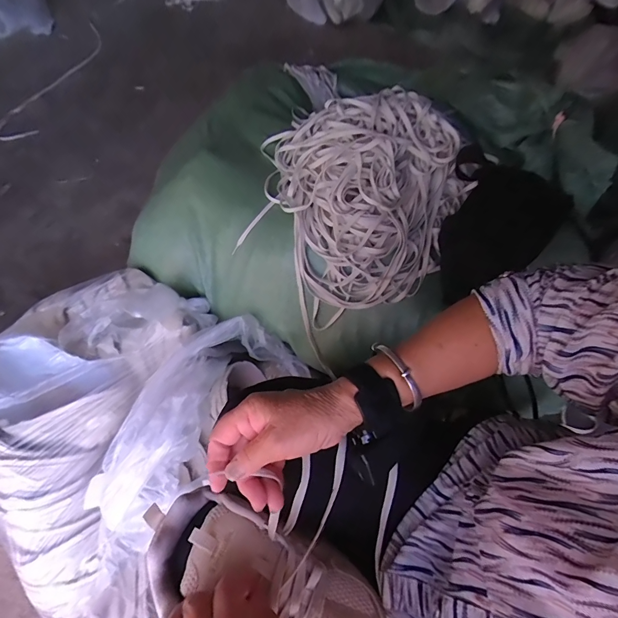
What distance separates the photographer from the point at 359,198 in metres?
0.530

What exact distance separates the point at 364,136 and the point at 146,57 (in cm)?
148.9

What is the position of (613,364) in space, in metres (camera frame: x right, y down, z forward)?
(0.193, 0.035, 0.229)

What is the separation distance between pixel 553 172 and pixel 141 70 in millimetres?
1553

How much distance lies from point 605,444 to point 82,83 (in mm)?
1962

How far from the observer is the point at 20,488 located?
523 millimetres

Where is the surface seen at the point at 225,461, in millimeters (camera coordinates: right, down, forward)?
(-71, 129, 307)

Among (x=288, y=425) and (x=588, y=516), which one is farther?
(x=288, y=425)

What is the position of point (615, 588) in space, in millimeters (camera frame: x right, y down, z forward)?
(145, 133, 172)

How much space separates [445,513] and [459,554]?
4.6cm

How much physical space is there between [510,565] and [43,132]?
5.653 feet

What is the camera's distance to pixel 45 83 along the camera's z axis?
4.865ft

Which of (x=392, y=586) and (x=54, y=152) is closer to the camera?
(x=392, y=586)

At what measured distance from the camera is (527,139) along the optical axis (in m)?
0.782

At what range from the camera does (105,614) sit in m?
0.542

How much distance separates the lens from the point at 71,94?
1.443 metres

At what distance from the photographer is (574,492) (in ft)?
0.731

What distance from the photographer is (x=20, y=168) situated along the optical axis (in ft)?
3.946

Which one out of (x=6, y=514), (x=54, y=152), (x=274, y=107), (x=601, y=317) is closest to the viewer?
(x=601, y=317)

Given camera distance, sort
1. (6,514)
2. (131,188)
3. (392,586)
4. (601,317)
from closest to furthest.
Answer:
1. (601,317)
2. (392,586)
3. (6,514)
4. (131,188)

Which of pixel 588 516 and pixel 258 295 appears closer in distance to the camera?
pixel 588 516

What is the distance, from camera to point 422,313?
0.577 meters

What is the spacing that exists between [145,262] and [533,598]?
741mm
